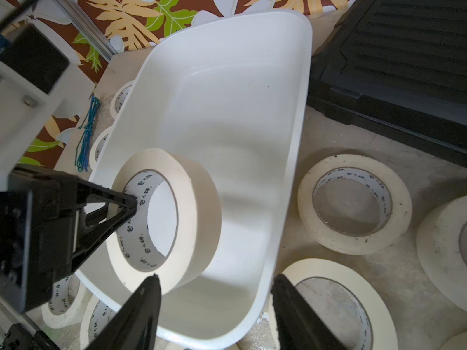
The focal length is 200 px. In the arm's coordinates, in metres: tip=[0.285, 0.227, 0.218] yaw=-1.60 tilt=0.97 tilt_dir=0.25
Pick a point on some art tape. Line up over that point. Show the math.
Art tape: at (377, 337)
Going straight down, the gripper lands at: (259, 281)
Error right in the image ≈ 0.099 m
Error up in the image ≈ -0.044 m
Image right, in the arm's axes = (cos(yaw), sin(yaw)) = (cos(-1.60), sin(-1.60)) = (-0.029, -1.000)
Image up, in the arm's axes = (-sin(yaw), cos(yaw)) = (1.000, -0.029)
Move = error right * image right + error up * image up = 0.099 * (-0.029, -1.000) + (-0.044) * (1.000, -0.029) = (-0.047, -0.098) m
Goal = tip + move = (0.285, 0.227) + (-0.047, -0.098) = (0.238, 0.129) m
Length of the move = sqrt((-0.047)^2 + (-0.098)^2) = 0.109 m
Lined up already (within 0.02 m)? 0.109 >= 0.02, so no
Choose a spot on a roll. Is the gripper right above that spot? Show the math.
Roll: at (361, 169)
Going straight down, the gripper lands at: (259, 281)
Error right in the image ≈ 0.129 m
Error up in the image ≈ 0.118 m
Image right, in the arm's axes = (cos(yaw), sin(yaw)) = (cos(-1.60), sin(-1.60)) = (-0.029, -1.000)
Image up, in the arm's axes = (-sin(yaw), cos(yaw)) = (1.000, -0.029)
Move = error right * image right + error up * image up = 0.129 * (-0.029, -1.000) + 0.118 * (1.000, -0.029) = (0.114, -0.132) m
Goal = tip + move = (0.285, 0.227) + (0.114, -0.132) = (0.399, 0.095) m
Length of the move = sqrt(0.114^2 + (-0.132)^2) = 0.174 m
Lined up (within 0.02 m)? 0.174 >= 0.02, so no
